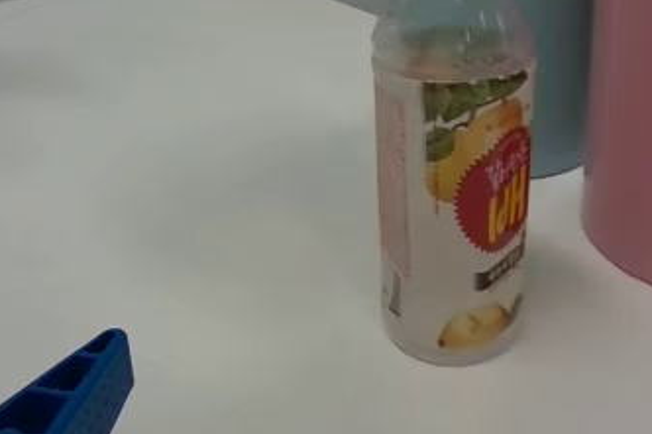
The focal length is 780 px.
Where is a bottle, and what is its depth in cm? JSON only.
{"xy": [454, 69], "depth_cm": 29.0}
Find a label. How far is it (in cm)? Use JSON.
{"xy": [450, 179], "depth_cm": 31.2}
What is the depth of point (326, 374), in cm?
34.8
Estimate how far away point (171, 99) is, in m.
0.631
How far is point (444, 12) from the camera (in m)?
0.290
